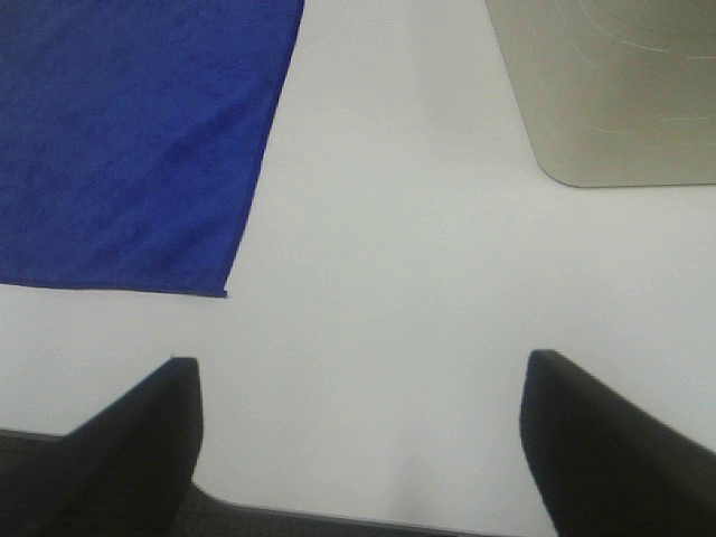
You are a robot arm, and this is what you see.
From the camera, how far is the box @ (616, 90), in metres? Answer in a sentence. Measured from the camera, the box @ (616, 90) is 0.343 m away.
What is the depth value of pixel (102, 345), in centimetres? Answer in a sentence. The camera sees pixel (102, 345) at a depth of 36.2 cm.
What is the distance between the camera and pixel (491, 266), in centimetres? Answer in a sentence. Pixel (491, 266) has a depth from the camera of 39.4 cm.
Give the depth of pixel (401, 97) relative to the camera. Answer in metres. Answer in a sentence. Pixel (401, 97) has a depth from the camera of 0.490 m.
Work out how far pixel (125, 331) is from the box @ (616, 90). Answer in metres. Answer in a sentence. The estimated distance from the box @ (616, 90) to pixel (125, 331) is 0.344 m.
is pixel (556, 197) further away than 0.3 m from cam Yes.
